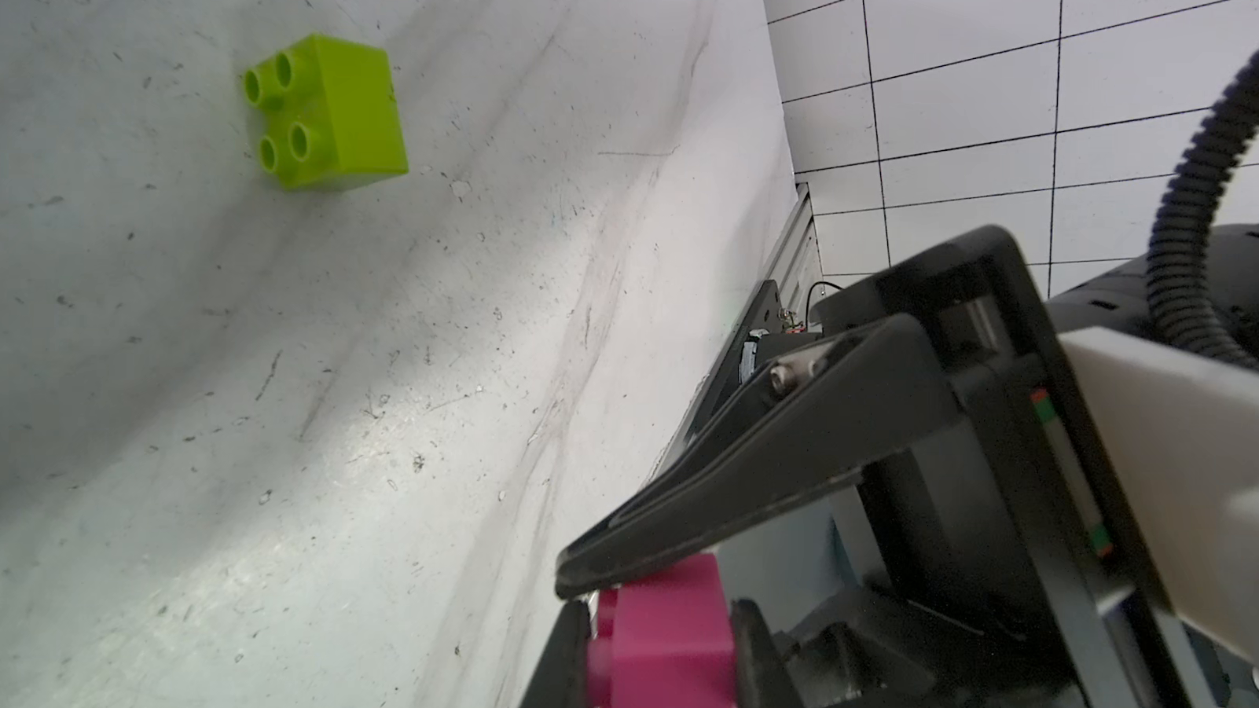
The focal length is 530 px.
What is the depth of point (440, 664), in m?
0.190
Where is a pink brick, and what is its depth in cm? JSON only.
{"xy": [665, 676], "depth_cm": 8.0}
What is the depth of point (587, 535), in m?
0.111
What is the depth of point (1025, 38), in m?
0.506
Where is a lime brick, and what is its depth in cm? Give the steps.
Location: (328, 113)
Opposite edges: (264, 125), (395, 97)
Apparent span = sqrt((395 - 264)**2 + (125 - 97)**2) = 134 px
Physical span ~ 3.6 cm
Distance = focal length * physical span / apparent span = 530 * 3.6 / 134 = 14.2 cm
